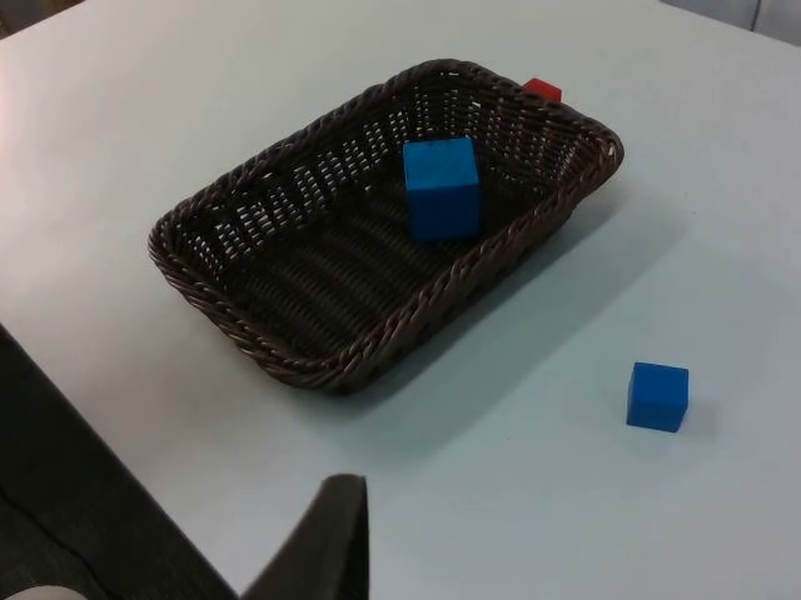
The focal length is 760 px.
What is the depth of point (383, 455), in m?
0.447
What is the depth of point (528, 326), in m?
0.503
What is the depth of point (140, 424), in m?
0.477
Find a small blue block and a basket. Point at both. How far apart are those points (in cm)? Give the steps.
Small blue block: at (657, 388), depth ≈ 43.0 cm
Basket: at (295, 253), depth ≈ 55.7 cm
Gap in the image plane ≈ 23.7 cm
Depth gap = 55.7 - 43.0 = 12.7 cm
Distance = √(gap in the image plane² + depth gap²) = √(23.7² + 12.7²) = 26.9 cm
